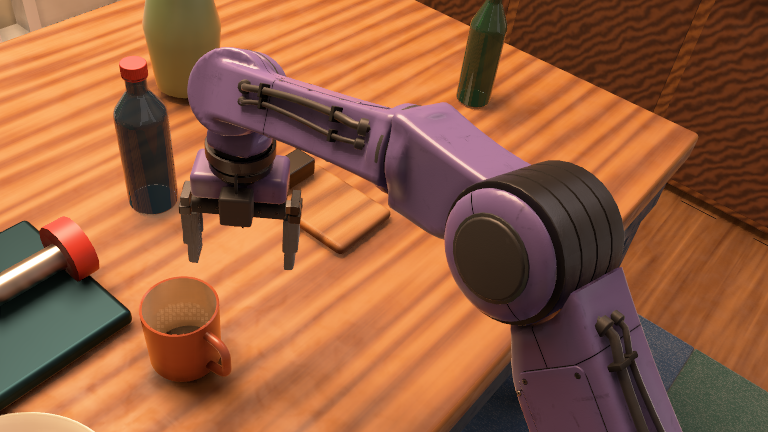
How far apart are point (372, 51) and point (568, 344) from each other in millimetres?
1132

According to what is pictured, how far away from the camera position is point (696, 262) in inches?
98.13

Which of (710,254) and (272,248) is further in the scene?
(710,254)

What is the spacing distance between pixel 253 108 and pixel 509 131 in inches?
31.05

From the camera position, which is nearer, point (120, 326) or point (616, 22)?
point (120, 326)

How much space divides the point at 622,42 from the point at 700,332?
1027 millimetres

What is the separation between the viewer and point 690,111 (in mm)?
2512

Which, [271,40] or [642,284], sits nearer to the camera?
[271,40]

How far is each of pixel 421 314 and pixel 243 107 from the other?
0.464 meters

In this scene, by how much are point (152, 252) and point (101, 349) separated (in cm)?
17.0

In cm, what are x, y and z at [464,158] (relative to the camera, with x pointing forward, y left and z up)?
(46.9, -5.2, 3.7)

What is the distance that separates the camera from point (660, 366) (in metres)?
2.127

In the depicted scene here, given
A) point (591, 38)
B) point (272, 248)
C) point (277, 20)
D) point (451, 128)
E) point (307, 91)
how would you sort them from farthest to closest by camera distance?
point (591, 38)
point (277, 20)
point (272, 248)
point (307, 91)
point (451, 128)

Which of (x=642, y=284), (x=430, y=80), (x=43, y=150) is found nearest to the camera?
(x=43, y=150)

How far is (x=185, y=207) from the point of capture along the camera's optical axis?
2.457ft

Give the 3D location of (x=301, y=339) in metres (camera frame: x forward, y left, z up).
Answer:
(0.937, 0.107, -0.160)

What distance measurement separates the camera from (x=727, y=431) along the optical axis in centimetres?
198.7

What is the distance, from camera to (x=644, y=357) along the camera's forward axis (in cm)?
44.9

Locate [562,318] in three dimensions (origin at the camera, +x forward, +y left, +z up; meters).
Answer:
(0.428, -0.105, -0.061)

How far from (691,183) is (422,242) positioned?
6.205 feet

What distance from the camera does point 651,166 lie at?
4.224 feet

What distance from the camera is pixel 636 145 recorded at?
1330mm

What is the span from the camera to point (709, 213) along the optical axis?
269.3cm
